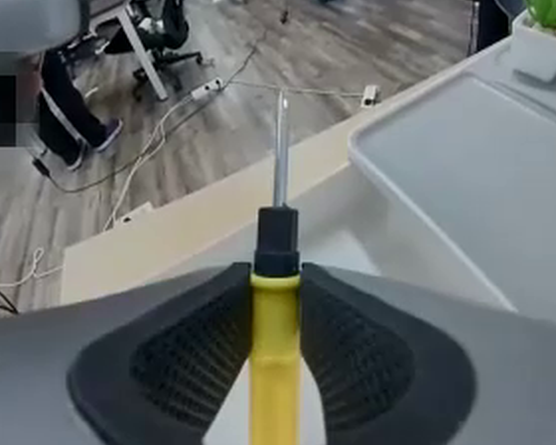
Estimate how far from the lens the point at 173,14 is. -> About 1628 mm
what's the real distance the point at 306,157 to the point at 380,140 -> About 132 mm
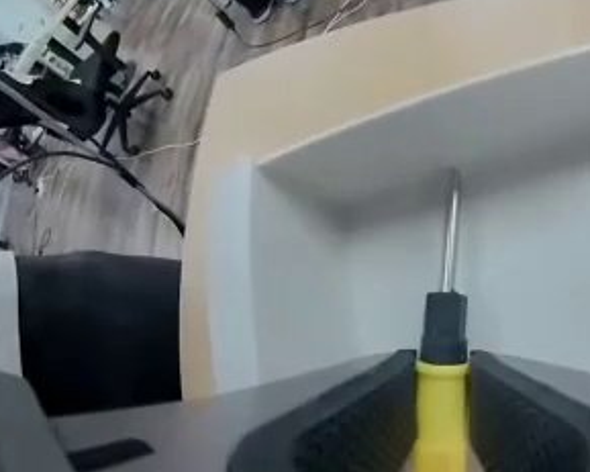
Estimate how far from the lens the point at 382,86 is. -> About 157 mm
what's the real distance the point at 480,62 to the point at 215,52 -> About 2074 mm
